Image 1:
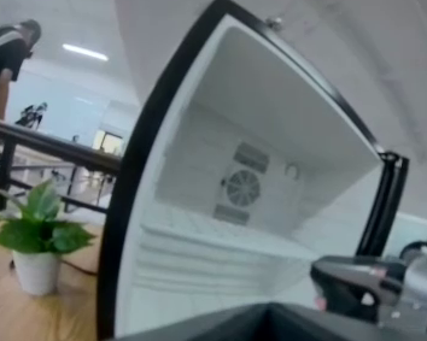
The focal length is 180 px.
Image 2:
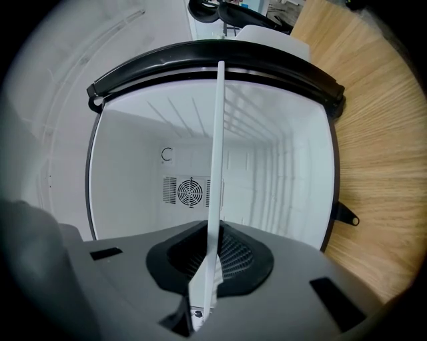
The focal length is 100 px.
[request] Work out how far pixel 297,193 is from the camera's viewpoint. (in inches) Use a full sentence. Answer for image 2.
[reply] The estimated depth of pixel 297,193 from the camera is 6.8 inches.
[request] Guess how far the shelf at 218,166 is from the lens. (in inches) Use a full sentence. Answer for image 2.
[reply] By my estimate, the shelf at 218,166 is 3.7 inches from the camera.
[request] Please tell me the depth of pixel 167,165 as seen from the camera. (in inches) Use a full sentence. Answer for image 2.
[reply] Measured from the camera, pixel 167,165 is 12.2 inches away.
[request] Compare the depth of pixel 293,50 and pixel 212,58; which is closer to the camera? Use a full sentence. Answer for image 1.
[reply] Comparing pixel 293,50 and pixel 212,58, the smaller distance from the camera belongs to pixel 293,50.
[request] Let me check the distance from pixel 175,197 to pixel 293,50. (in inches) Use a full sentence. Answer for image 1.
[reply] The real-world distance between pixel 175,197 and pixel 293,50 is approximately 12.2 inches.
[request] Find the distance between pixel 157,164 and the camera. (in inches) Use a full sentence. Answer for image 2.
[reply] Pixel 157,164 is at a depth of 12.0 inches.
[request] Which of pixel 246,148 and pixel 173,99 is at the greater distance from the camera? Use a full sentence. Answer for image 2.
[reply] Of pixel 246,148 and pixel 173,99, the one with the larger depth is pixel 246,148.
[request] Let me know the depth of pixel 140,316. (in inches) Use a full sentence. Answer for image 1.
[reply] Pixel 140,316 appears at a camera distance of 9.2 inches.
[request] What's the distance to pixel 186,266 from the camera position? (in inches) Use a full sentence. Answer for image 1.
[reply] By my estimate, pixel 186,266 is 14.5 inches from the camera.
